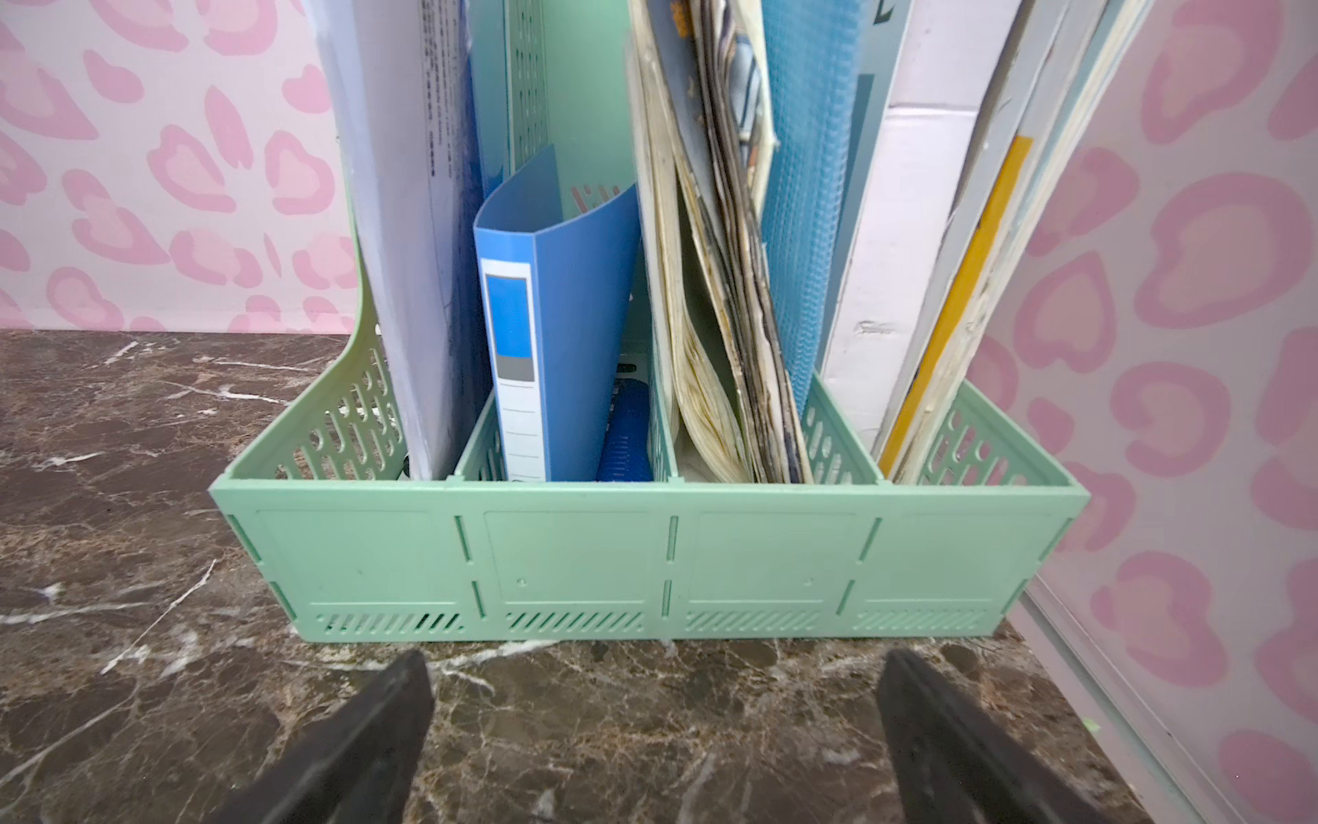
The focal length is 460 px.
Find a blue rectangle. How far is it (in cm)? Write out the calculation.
Location: (510, 304)
Edges: (505, 277), (515, 357)
Apparent span = √((515 - 505)² + (357 - 277)²) = 81 px
Actual span ≈ 2.5 cm
Distance = focal length × actual span / apparent span = 460 × 2.5 / 81 = 14.2 cm
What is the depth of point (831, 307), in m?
0.22
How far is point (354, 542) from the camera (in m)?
0.17
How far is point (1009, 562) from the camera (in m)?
0.20
